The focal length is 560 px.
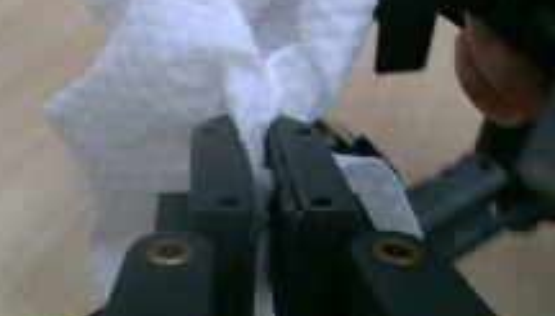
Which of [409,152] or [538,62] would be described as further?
[409,152]

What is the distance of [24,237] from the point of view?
0.196m

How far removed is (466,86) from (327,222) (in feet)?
0.483

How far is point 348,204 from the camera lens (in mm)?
70

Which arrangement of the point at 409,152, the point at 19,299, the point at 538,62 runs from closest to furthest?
the point at 538,62 < the point at 19,299 < the point at 409,152

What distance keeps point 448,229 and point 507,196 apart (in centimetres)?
1.7

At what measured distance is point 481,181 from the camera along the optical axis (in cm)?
12.2

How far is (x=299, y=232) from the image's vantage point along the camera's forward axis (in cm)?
6.8

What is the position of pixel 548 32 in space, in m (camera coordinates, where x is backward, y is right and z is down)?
(-0.150, 0.068, -0.032)

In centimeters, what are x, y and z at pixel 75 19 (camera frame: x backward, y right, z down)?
(-26.9, -10.2, -7.1)

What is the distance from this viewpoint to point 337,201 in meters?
0.070

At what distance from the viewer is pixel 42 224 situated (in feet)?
0.661

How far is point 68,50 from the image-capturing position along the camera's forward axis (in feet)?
0.838

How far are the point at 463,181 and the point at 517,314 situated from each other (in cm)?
21.0

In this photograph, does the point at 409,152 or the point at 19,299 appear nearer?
the point at 19,299

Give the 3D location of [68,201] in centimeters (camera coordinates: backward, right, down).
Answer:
(-21.2, -8.3, 1.7)

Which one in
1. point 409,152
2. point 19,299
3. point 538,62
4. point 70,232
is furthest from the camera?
point 409,152

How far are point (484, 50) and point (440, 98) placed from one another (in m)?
0.212

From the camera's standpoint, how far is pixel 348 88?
1.129 feet

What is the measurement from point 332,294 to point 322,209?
0.47 inches

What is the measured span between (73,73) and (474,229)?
0.192 meters

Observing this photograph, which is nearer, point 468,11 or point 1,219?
point 468,11

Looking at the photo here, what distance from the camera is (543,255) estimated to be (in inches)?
13.40
